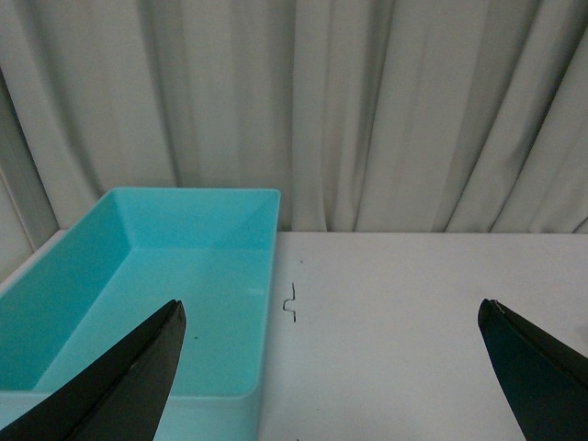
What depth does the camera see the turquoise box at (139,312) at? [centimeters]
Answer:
About 44.8 cm
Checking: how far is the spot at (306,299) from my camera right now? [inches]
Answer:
About 18.8 in
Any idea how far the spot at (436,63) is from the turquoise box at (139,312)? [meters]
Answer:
About 0.479 m
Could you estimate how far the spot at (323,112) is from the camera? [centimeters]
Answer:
About 48.9 cm
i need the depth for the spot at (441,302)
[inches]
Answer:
About 18.9 in
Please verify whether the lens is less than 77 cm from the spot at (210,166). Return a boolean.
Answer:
True
